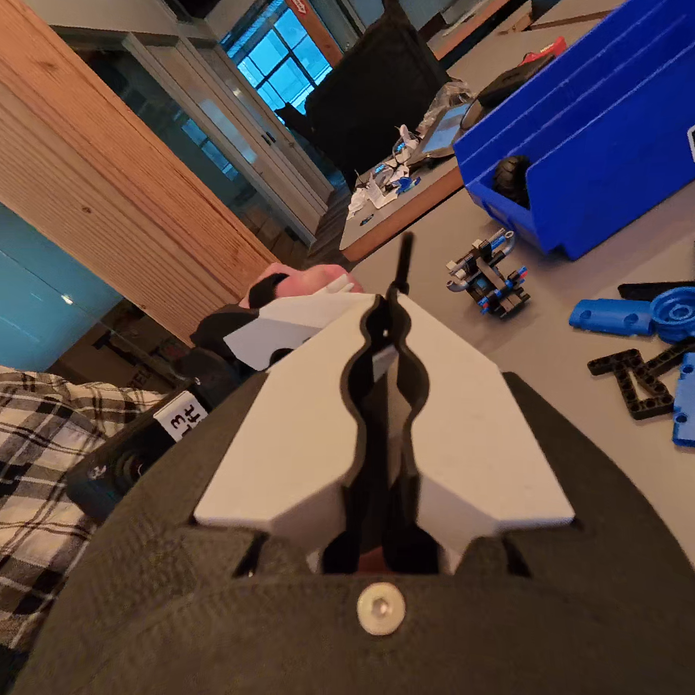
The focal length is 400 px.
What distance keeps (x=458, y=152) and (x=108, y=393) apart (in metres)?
0.460

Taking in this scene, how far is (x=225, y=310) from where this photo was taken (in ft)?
0.681

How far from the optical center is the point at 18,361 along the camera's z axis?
6.446ft

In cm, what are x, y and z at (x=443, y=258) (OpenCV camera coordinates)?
(13.2, -12.0, 51.0)

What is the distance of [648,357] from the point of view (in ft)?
0.760

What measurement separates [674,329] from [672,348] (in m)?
0.012

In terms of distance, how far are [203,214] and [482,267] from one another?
51.9 centimetres

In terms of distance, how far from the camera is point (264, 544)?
63 mm

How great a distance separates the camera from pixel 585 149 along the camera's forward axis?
0.886 ft

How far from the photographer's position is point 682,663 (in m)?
0.046

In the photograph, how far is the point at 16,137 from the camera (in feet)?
1.821

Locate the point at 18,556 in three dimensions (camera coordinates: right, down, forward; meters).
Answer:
(-0.195, 0.125, 0.267)

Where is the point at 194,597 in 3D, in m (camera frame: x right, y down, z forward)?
(-0.019, 0.032, 0.054)

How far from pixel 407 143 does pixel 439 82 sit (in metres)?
0.300

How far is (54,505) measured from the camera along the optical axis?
0.985 ft

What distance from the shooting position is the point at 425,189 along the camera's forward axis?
637mm
